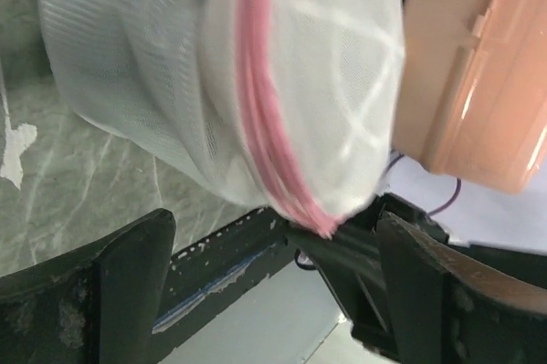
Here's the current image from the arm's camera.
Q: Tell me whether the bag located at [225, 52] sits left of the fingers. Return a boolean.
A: True
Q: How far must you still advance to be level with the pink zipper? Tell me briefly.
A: Around 1 cm to go.
